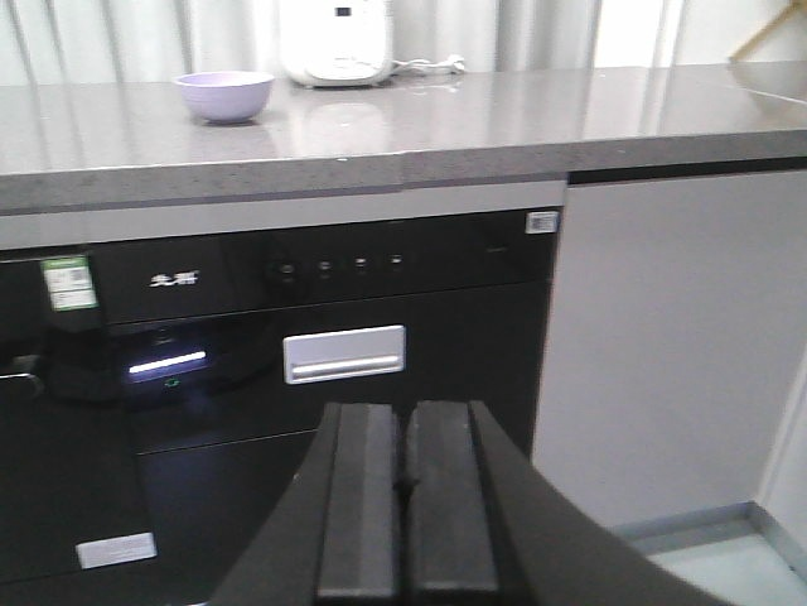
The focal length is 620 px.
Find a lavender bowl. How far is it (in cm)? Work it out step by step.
Pixel: (225, 97)
Endpoints: (182, 97), (267, 97)
Size in pixels = 267 - 182 = 85 px
True size ≈ 11.3 cm
Distance = focal length · true size / size in pixels = 620 · 11.3 / 85 = 82.4 cm
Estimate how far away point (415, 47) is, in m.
1.315
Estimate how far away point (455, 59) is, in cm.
131.8
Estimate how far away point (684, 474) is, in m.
1.131
